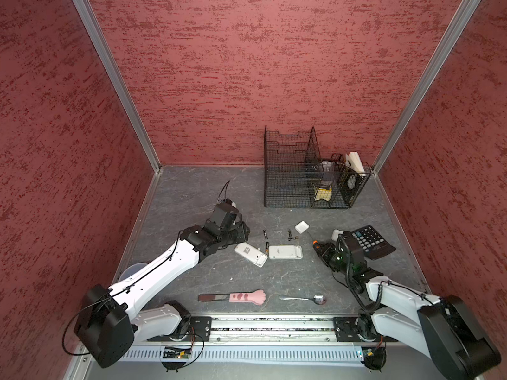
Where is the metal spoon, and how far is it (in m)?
(320, 299), 0.794 m
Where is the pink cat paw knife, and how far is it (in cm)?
(258, 297), 79.6 cm
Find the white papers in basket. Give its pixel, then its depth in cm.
(352, 160), 99.8 cm
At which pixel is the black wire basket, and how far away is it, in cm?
(296, 175), 120.5 cm
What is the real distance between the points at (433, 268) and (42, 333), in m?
1.266
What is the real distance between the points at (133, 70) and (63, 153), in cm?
42.4
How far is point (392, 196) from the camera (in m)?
1.140
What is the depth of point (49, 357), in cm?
62.5
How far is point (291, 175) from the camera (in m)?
1.214
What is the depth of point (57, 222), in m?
0.645
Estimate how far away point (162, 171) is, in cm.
123.4
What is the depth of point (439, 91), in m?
0.856
